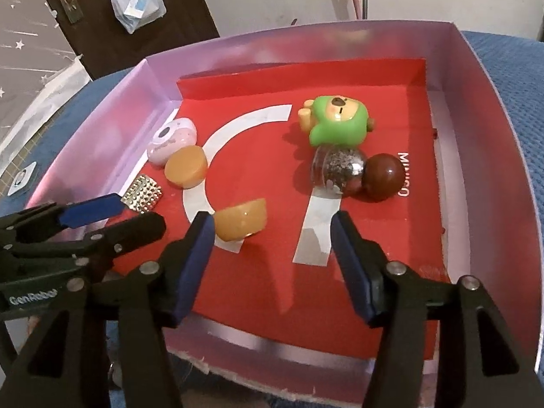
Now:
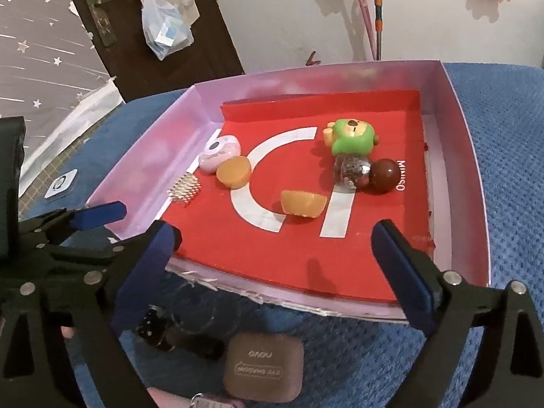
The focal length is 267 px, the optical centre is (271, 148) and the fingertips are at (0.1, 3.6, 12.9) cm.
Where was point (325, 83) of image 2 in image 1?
[304, 48]
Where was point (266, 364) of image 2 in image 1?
out of view
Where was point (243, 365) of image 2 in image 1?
out of view
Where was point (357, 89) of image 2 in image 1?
[345, 56]
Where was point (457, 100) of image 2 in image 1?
[484, 72]
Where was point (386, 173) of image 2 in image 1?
[386, 175]
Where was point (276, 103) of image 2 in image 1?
[242, 75]
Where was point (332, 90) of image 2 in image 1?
[312, 58]
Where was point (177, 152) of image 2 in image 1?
[130, 140]
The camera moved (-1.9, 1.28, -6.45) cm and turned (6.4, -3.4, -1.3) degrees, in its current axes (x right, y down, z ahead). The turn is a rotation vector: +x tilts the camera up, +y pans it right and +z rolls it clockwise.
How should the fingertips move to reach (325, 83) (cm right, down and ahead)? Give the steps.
Same point in image 1: (304, 48)
Lens distortion: small
Corrected for the turn = (304, 48) rotated by (-6.4, 3.4, 1.3) degrees = (321, 81)
Parallax in x = 321 − 325 = -4 px, too small to triangulate
Depth by eye ≈ 28.7 cm
Right of the camera ≈ 6.0 cm
Down from the camera ≈ -7.3 cm
Offset = (right, down, depth) − fingertips = (6.0, -7.3, 28.7) − (0.1, 3.6, 12.9) = (5.9, -10.9, 15.8) cm
Between the fingers? no
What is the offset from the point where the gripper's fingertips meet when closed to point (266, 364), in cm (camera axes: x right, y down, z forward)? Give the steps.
Same point in image 1: out of view, so can't triangulate
Depth by eye ≈ 12.0 cm
Right of the camera ≈ -0.3 cm
Down from the camera ≈ 12.8 cm
Offset = (right, down, depth) − fingertips = (-0.3, 12.8, 12.0) − (0.1, 3.6, 12.9) = (-0.4, 9.2, -0.9) cm
Between the fingers? no
